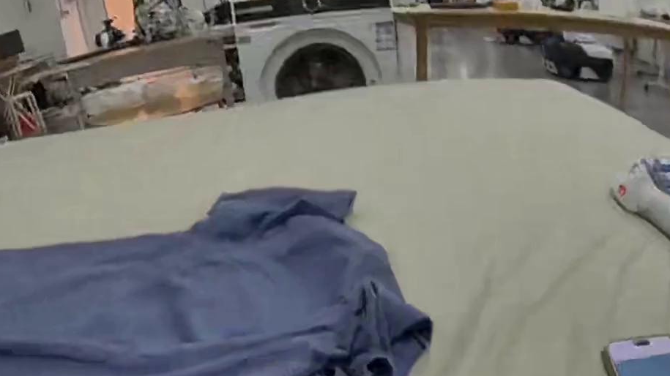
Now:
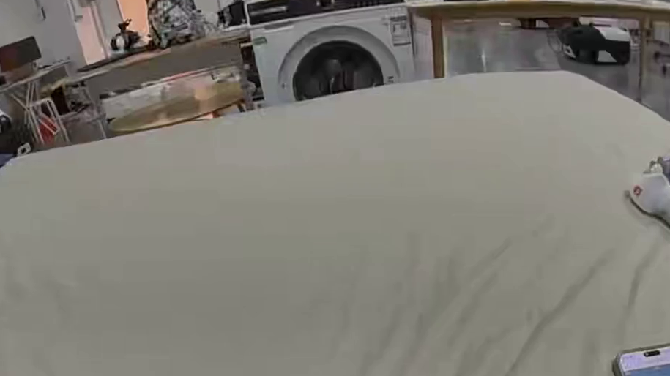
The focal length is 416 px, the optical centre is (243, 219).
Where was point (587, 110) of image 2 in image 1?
[571, 117]
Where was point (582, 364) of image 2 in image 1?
[571, 354]
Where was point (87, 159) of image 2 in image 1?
[66, 149]
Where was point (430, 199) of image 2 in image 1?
[414, 194]
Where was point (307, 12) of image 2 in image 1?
[293, 13]
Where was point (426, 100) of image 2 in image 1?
[411, 100]
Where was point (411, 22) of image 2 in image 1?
[395, 28]
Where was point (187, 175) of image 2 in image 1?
[167, 166]
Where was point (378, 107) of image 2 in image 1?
[364, 105]
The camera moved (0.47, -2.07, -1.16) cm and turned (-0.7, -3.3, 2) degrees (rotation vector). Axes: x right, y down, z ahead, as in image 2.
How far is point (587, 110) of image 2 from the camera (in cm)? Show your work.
In image 1: (571, 117)
Lens distortion: too large to triangulate
Estimated depth ≈ 63.3 cm
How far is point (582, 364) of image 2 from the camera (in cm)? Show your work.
In image 1: (571, 354)
Lens distortion: too large to triangulate
Estimated depth ≈ 24.4 cm
